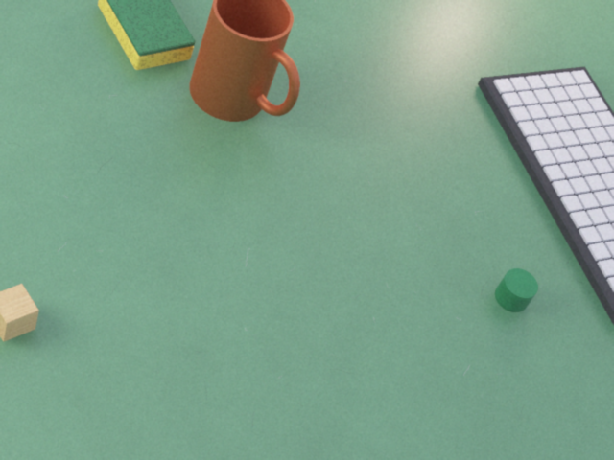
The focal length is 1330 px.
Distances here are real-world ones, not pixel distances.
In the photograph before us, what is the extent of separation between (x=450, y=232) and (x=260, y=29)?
257 millimetres

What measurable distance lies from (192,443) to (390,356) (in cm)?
19.6

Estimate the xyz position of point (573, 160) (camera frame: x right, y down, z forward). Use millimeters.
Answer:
(261, -68, 1302)

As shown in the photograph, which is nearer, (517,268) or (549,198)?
(517,268)

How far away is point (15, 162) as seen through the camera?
3.729ft

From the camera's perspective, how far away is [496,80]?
1.34 m

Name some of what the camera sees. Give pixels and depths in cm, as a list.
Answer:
- cylinder (516, 290): 116.8 cm

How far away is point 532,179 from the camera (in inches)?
50.64

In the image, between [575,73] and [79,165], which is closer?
[79,165]

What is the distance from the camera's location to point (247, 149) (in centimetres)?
121.6

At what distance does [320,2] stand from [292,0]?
31 millimetres

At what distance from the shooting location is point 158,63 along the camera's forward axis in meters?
1.25

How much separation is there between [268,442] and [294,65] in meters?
0.34

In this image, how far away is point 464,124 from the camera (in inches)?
51.72

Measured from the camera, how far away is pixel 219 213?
116.3 cm

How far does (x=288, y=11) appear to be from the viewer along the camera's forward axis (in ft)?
3.89

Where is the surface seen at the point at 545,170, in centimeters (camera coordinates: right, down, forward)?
(23.0, -5.8, 128.2)

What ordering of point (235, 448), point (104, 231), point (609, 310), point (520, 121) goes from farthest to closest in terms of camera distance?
1. point (520, 121)
2. point (609, 310)
3. point (104, 231)
4. point (235, 448)
